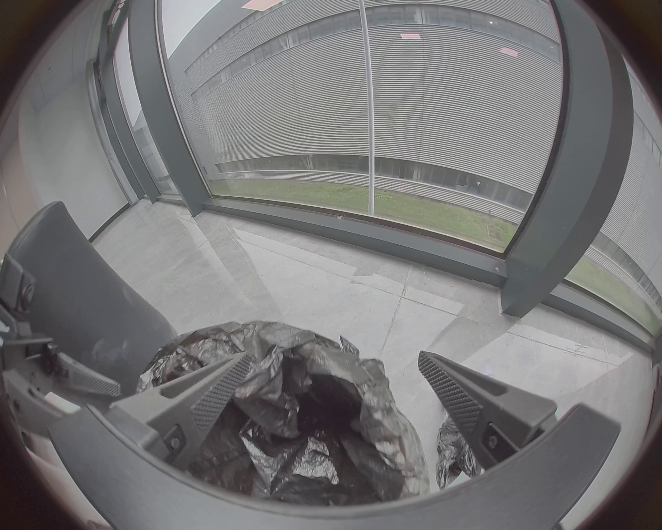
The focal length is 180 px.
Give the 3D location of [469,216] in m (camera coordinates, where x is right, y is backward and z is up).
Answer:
(0.357, -0.383, 0.126)

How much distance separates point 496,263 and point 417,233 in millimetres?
238

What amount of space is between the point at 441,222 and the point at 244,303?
1.893ft

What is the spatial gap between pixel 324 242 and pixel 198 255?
1.699 feet

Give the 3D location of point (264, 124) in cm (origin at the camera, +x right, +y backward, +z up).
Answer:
(-22.0, -47.4, 46.5)

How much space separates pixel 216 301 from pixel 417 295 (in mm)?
537

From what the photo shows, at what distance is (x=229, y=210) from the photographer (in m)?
0.782

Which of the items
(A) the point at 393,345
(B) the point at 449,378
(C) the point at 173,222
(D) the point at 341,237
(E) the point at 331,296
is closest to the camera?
(B) the point at 449,378

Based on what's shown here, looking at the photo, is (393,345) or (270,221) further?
(270,221)

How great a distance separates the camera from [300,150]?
49.6 cm

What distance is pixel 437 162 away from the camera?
0.345 m

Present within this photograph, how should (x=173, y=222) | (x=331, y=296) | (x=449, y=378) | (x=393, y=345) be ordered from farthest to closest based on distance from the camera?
(x=173, y=222) → (x=331, y=296) → (x=393, y=345) → (x=449, y=378)

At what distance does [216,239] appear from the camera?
2.209 feet

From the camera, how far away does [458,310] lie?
355 millimetres

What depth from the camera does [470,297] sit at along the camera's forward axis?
0.368m

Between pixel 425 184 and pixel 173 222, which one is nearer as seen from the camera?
pixel 425 184

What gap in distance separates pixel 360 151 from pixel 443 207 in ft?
0.862

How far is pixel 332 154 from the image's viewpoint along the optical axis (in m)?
0.462

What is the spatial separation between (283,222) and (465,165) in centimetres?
58.2

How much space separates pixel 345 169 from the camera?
0.479 m

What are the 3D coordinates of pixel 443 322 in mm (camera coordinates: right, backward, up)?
(248, -344, -124)

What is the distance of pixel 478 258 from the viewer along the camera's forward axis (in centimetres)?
38.8

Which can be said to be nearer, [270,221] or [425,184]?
[425,184]
